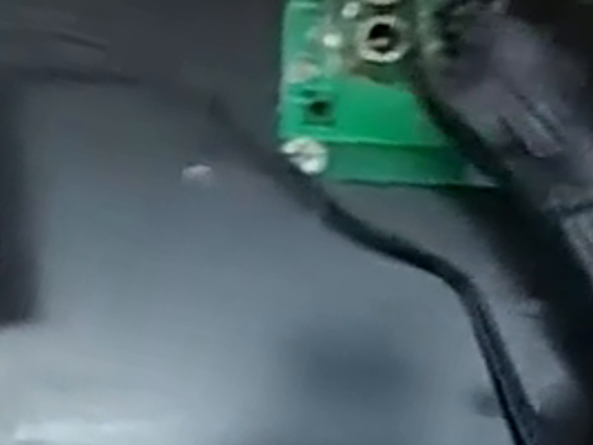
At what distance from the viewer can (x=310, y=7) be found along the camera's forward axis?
0.883ft

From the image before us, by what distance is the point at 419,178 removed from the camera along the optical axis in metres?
0.261

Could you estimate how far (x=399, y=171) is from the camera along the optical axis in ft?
0.857

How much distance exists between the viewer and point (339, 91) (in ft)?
0.883

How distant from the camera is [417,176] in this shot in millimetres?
261
